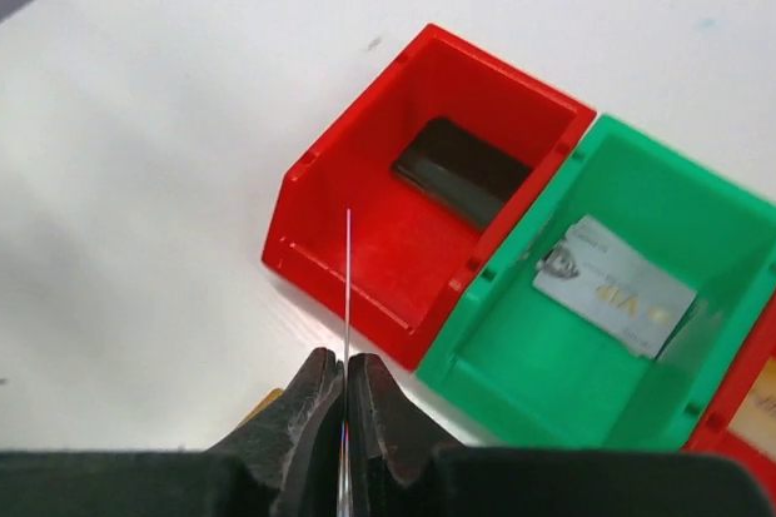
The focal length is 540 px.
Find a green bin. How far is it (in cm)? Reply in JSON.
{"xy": [543, 378], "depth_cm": 33.1}
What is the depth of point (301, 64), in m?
0.436
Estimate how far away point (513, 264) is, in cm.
28.9
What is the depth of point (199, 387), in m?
0.348
